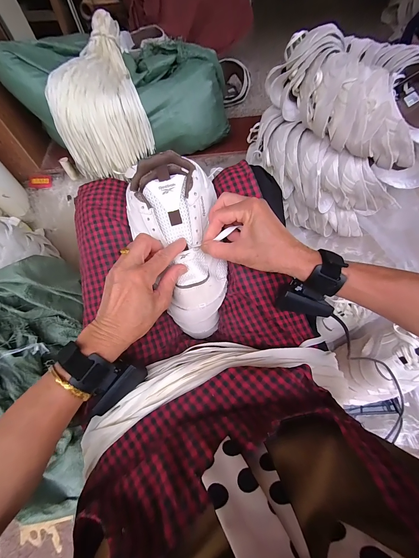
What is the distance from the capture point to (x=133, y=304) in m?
0.276

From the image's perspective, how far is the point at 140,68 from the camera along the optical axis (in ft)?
2.553

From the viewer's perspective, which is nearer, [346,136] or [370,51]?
[346,136]

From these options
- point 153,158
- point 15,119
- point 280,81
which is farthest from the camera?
point 15,119

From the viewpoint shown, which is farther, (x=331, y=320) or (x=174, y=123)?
(x=174, y=123)

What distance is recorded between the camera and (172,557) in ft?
0.481

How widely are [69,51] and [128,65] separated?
7.69 inches

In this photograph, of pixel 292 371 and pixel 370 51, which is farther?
pixel 370 51

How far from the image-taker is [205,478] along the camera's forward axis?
18.3 centimetres

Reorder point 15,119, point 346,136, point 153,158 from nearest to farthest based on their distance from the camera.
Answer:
1. point 153,158
2. point 346,136
3. point 15,119

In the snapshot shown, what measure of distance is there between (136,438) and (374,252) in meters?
0.822

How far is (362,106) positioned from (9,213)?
1.161 m

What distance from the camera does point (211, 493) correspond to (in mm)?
172

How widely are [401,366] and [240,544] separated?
1.833ft

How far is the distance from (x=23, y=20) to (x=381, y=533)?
1.601 m

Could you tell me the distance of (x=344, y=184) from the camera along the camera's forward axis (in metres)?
0.646

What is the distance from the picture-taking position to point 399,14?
1181 millimetres

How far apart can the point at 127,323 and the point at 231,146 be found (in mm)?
904

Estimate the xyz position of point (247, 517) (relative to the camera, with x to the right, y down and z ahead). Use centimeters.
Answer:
(2.4, 15.2, 15.5)

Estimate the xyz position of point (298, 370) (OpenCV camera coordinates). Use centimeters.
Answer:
(9.3, 9.6, 25.7)

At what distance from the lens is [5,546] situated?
0.566m

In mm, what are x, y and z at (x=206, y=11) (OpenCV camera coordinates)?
(-10, -997, 910)

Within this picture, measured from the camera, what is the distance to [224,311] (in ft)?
1.252
